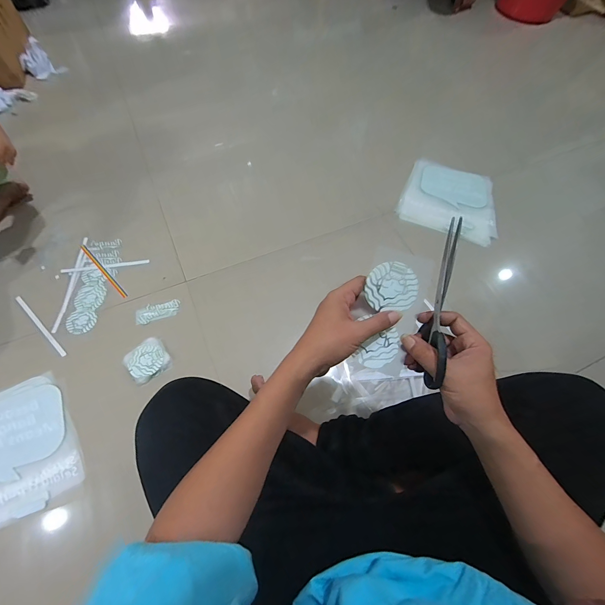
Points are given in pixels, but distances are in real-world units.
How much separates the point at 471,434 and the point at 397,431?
19.7 cm

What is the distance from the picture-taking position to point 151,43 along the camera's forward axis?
1.631 m

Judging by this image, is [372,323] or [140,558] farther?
[372,323]

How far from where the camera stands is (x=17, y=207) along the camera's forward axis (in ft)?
2.708

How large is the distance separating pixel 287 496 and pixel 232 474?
0.152m

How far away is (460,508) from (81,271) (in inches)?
36.62

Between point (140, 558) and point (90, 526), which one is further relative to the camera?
point (90, 526)

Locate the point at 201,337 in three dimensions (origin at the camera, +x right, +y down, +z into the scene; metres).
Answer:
(-0.235, 0.080, 0.681)

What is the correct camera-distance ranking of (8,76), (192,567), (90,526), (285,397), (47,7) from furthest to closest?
(47,7) → (8,76) → (90,526) → (285,397) → (192,567)

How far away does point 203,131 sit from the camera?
1023mm

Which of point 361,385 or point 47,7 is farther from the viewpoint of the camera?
point 47,7

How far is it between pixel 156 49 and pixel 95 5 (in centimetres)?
30.5

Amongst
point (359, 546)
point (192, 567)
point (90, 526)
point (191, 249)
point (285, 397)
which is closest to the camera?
point (192, 567)

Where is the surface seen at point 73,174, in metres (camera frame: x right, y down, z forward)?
(-0.719, -0.404, 0.926)

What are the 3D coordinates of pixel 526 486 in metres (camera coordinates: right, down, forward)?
(0.245, 0.201, 0.318)

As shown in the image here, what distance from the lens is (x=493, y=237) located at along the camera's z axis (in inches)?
32.87

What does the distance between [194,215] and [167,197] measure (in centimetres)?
10.4

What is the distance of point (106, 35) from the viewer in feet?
4.811

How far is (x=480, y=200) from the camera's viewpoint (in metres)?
0.860

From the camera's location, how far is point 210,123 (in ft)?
3.463

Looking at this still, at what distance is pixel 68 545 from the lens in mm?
511

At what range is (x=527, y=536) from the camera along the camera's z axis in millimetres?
329

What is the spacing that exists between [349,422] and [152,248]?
66.6 centimetres
